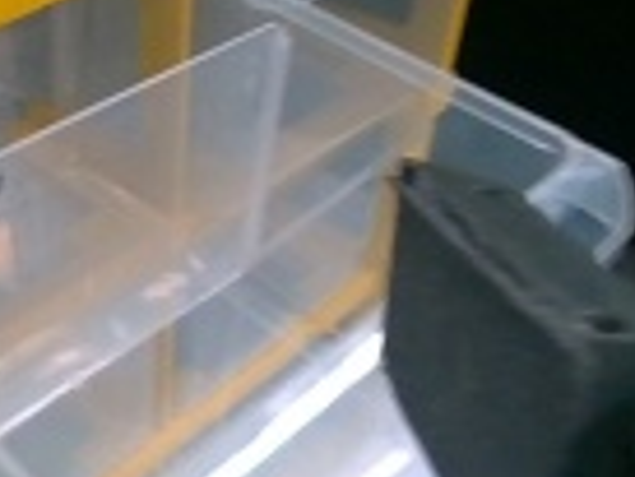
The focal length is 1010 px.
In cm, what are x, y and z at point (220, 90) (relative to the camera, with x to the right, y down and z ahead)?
(-2.1, -3.1, 20.9)

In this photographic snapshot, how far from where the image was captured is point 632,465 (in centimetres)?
8.1

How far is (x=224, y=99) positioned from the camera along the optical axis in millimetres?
212

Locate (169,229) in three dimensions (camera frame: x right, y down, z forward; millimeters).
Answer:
(-33, -2, 222)

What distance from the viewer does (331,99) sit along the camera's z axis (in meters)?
0.22

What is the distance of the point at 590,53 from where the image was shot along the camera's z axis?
996 mm

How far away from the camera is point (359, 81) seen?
214 mm

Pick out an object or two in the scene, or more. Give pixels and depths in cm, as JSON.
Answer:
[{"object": "pulled-out drawer", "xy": [215, 210], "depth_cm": 23.3}]

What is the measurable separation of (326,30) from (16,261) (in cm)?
8.0

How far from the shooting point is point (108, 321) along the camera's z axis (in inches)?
8.89

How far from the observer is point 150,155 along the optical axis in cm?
20.2

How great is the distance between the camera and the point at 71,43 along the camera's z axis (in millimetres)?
272
